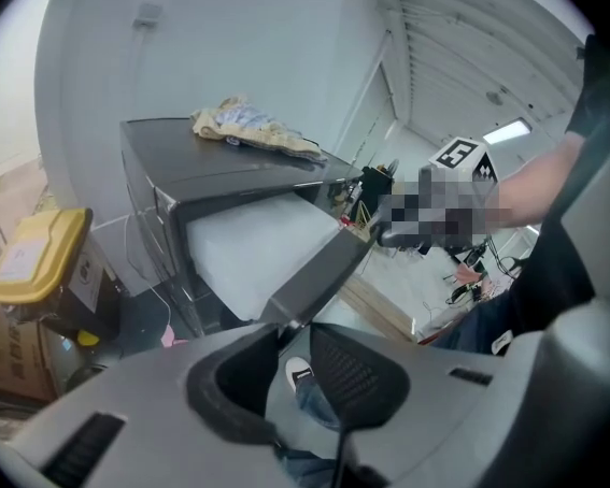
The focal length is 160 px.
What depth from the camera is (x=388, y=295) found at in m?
1.98

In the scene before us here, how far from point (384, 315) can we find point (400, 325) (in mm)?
279

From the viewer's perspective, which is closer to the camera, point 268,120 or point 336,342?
point 336,342

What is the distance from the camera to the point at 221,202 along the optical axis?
0.434 feet

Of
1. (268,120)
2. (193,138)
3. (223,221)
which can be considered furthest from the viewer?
(268,120)

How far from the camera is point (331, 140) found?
5.499 ft

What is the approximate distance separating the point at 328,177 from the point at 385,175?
2653 millimetres

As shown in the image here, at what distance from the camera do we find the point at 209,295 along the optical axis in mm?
190

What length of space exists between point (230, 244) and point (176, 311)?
35.70 inches

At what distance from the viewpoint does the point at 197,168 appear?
5.66 inches

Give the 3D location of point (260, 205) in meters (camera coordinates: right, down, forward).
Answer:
(-0.053, -0.047, 0.189)

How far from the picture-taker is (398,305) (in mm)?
1932

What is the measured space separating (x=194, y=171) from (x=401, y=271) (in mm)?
2985

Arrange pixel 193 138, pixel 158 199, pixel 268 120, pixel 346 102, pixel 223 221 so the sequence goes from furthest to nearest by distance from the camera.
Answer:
pixel 346 102 > pixel 268 120 > pixel 193 138 > pixel 223 221 > pixel 158 199

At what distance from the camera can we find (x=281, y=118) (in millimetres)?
953

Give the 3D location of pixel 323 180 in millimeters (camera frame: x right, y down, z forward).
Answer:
(31, -106, 258)

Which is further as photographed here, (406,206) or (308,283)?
(406,206)

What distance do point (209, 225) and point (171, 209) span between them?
0.04 m

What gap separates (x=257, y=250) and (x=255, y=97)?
1.03 meters

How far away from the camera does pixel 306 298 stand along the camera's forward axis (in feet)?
0.39

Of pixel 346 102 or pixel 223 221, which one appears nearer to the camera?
pixel 223 221

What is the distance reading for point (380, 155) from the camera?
4197 mm

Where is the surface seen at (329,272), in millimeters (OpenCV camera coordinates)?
(21, 24, 137)
